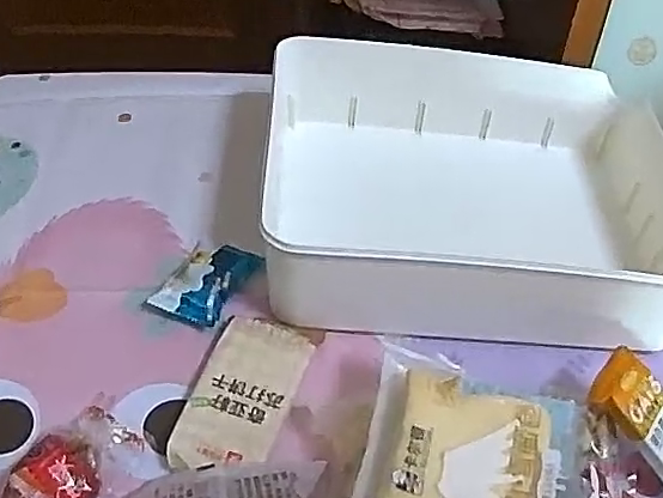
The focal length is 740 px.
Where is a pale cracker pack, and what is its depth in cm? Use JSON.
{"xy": [243, 396], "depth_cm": 44.1}
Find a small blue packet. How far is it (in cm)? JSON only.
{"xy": [205, 286], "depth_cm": 48.2}
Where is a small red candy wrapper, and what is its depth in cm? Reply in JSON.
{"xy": [55, 480], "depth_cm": 39.3}
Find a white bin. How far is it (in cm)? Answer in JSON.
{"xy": [480, 292], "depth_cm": 43.1}
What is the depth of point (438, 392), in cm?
39.2
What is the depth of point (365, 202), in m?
0.557
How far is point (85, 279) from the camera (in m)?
0.517
